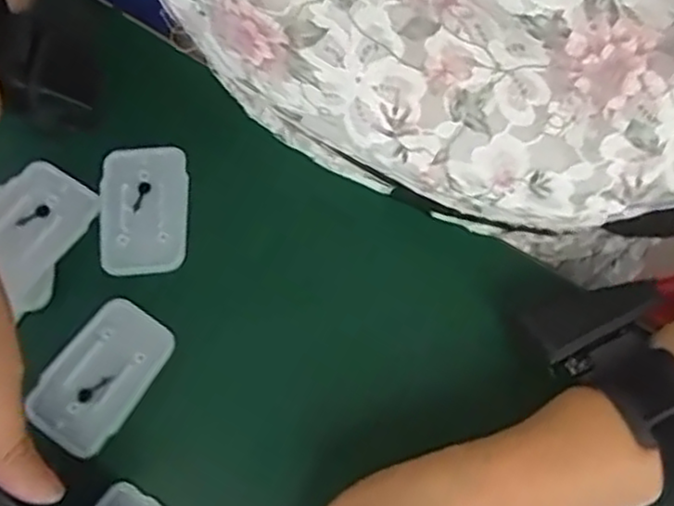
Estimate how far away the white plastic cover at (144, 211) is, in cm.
36.9
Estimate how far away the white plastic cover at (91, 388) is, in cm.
33.9
